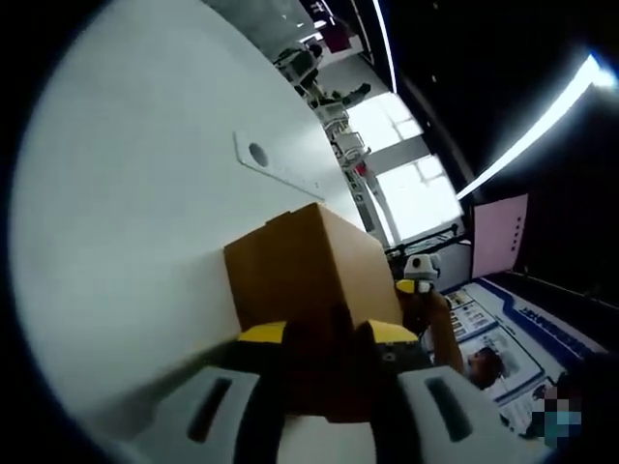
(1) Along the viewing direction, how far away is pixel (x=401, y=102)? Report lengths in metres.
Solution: 4.297 m
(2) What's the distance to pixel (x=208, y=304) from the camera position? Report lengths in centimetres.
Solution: 10.9 cm
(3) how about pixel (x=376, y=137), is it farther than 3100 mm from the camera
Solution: Yes
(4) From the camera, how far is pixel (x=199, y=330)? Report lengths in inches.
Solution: 3.7 in
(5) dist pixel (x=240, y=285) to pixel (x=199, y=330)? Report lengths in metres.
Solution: 0.043 m
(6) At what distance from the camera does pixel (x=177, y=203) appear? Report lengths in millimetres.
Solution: 112 mm
